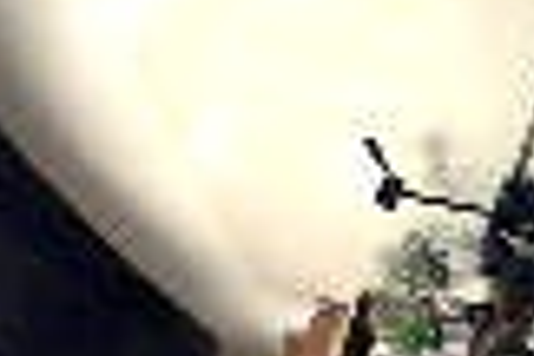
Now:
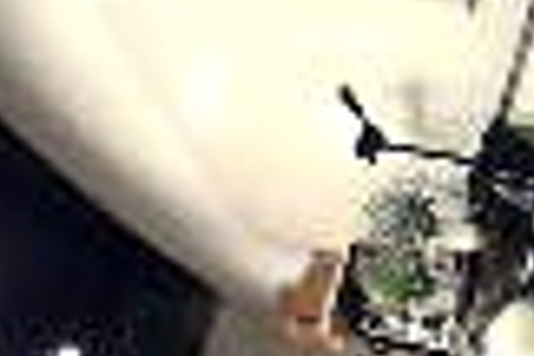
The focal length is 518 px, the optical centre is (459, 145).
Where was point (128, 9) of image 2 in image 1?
[156, 52]
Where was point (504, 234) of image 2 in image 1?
[514, 286]
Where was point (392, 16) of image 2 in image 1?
[411, 71]
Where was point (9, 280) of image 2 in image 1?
[12, 308]
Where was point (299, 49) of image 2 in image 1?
[317, 102]
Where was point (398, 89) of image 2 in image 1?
[415, 142]
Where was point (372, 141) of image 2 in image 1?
[392, 190]
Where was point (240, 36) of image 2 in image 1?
[266, 84]
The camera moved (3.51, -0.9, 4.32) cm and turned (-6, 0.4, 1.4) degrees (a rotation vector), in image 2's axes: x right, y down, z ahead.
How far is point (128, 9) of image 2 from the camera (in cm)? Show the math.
Match in image 1: (156, 52)
Lens distortion: too large to triangulate
Estimated depth: about 130.3 cm
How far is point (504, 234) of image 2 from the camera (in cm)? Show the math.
Match in image 1: (514, 286)
Lens distortion: small
Without the rotation = (514, 286) rotated by (6, -0.4, -1.4) degrees = (512, 228)
Disparity in x = 512 - 504 = 8 px, too small to triangulate
Estimated depth: about 163.8 cm
